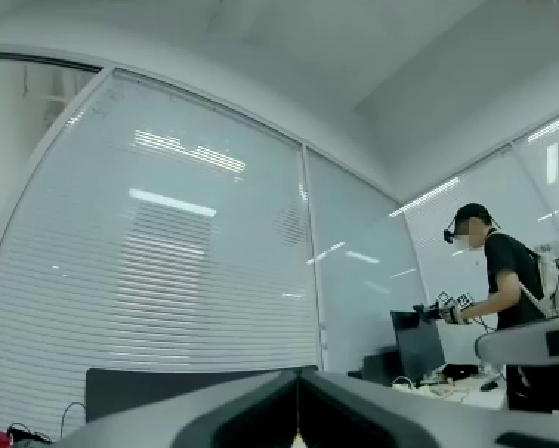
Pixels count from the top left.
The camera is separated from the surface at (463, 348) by 1098 millimeters.
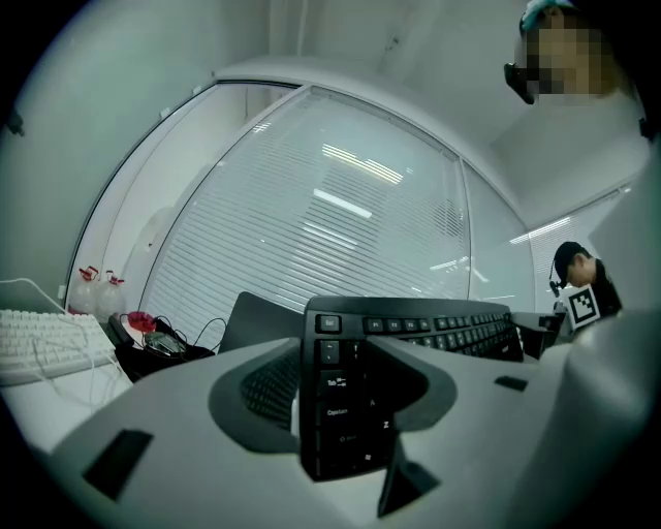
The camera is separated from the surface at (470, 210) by 697 millimeters.
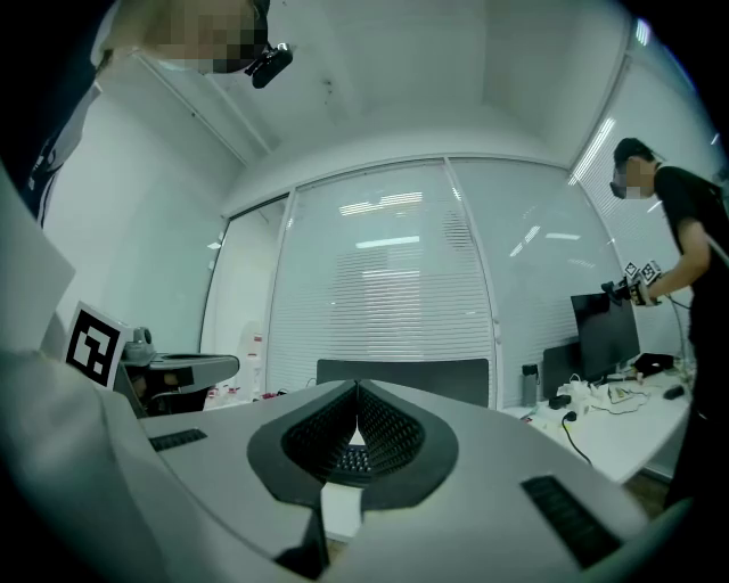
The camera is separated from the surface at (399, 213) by 960 millimeters.
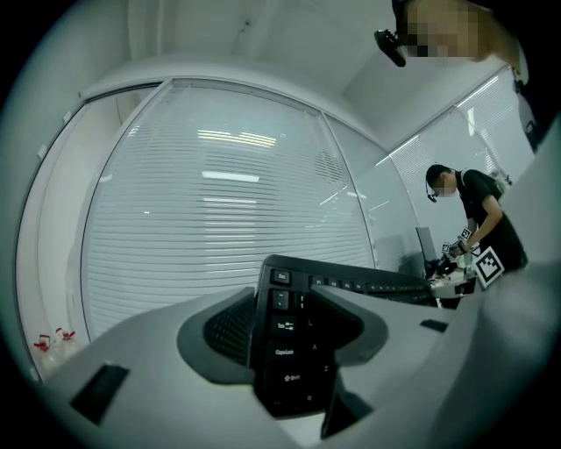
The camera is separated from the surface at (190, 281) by 298 millimeters.
